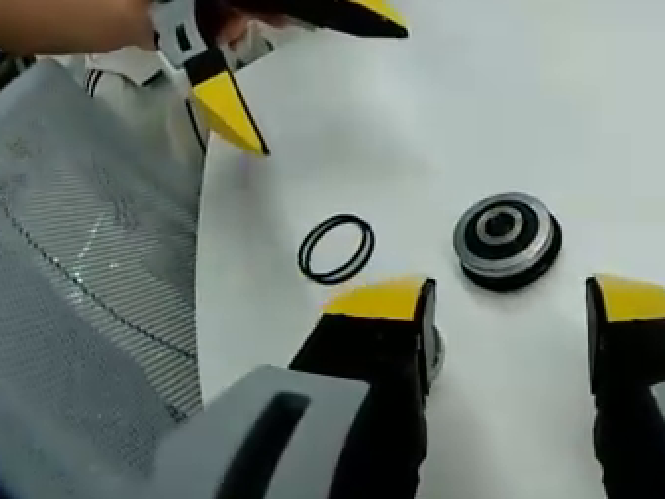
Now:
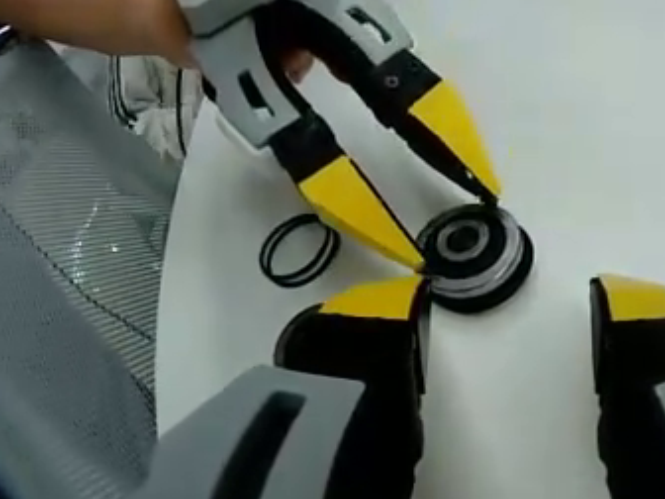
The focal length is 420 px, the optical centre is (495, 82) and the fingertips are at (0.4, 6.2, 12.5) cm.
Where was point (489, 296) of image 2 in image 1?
[520, 276]
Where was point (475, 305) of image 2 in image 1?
[507, 285]
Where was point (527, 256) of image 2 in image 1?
[556, 241]
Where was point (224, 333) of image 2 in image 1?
[268, 331]
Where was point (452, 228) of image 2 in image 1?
[490, 214]
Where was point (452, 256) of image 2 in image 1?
[489, 240]
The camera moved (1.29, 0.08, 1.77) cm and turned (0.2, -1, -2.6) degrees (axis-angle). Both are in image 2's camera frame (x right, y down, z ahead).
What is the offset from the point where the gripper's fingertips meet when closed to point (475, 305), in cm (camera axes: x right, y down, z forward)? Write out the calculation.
Same point in image 1: (507, 285)
Lens distortion: too large to triangulate
Depth by eye ≈ 13.2 cm
Right of the camera ≈ -0.7 cm
Down from the camera ≈ 7.8 cm
Offset = (right, down, depth) - fingertips = (-0.7, 7.8, 13.2) - (0.4, 6.2, 12.5) = (-1.1, 1.6, 0.7) cm
Between the fingers? maybe
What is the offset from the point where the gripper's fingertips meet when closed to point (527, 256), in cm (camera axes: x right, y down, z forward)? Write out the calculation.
Same point in image 1: (556, 241)
Lens distortion: too large to triangulate
Depth by eye ≈ 14.1 cm
Right of the camera ≈ 1.1 cm
Down from the camera ≈ 6.2 cm
Offset = (right, down, depth) - fingertips = (1.1, 6.2, 14.1) - (0.4, 6.2, 12.5) = (0.7, 0.0, 1.6) cm
Between the fingers? no
